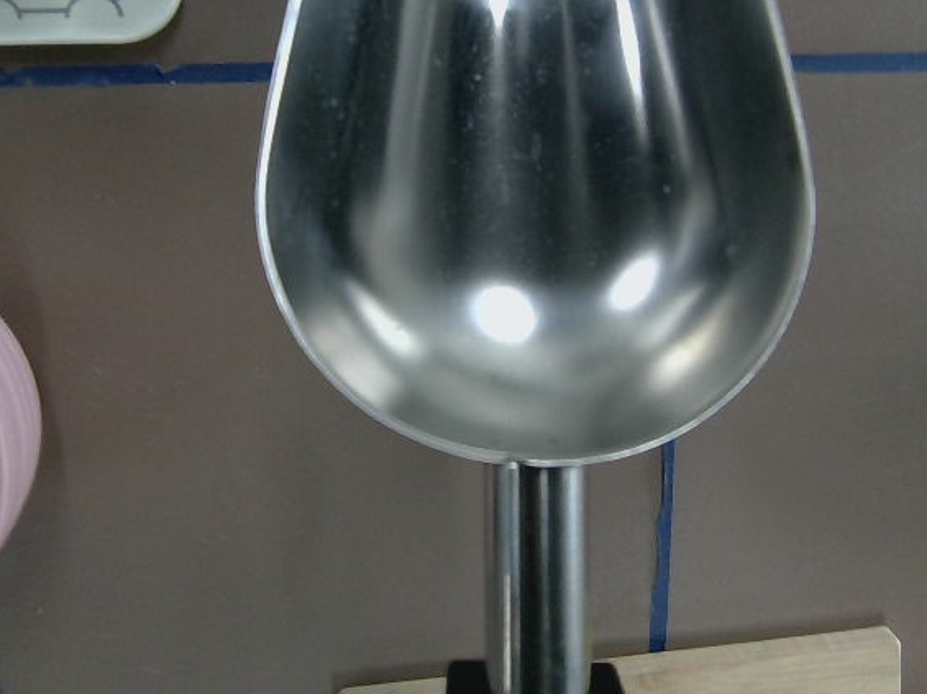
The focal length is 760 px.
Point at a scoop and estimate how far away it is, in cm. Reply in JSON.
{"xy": [537, 181], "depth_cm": 14.8}
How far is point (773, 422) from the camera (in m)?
0.426
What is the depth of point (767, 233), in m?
0.143
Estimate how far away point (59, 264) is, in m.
0.397
